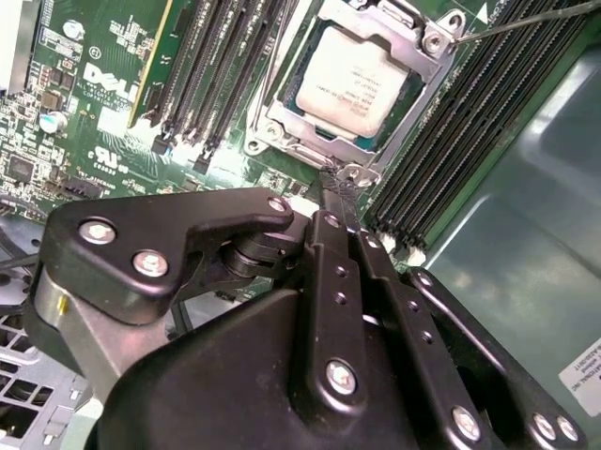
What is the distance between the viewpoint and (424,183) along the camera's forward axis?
0.663 ft

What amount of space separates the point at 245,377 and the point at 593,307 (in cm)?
12.8

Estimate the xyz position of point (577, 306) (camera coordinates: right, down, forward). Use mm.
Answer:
(100, 30, 132)

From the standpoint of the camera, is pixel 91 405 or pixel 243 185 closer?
pixel 91 405

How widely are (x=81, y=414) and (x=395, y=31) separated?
21.3 centimetres

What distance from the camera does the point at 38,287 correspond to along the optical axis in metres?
0.074

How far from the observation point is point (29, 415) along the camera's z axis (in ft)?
0.609

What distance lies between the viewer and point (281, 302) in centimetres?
8.4

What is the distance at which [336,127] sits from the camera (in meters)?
0.181

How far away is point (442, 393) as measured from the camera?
69 mm

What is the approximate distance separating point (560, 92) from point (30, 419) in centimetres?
30.9

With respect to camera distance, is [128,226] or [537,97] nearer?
[128,226]

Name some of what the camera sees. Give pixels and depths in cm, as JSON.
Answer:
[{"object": "cpu cover", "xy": [413, 42], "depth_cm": 16.0}]

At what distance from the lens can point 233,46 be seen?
166mm

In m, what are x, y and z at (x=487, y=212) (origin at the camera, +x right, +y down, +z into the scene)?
(0.098, -0.006, 0.193)

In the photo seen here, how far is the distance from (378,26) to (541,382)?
152 mm

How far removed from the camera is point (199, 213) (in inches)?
3.62

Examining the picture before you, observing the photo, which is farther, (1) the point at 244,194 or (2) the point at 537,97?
(2) the point at 537,97
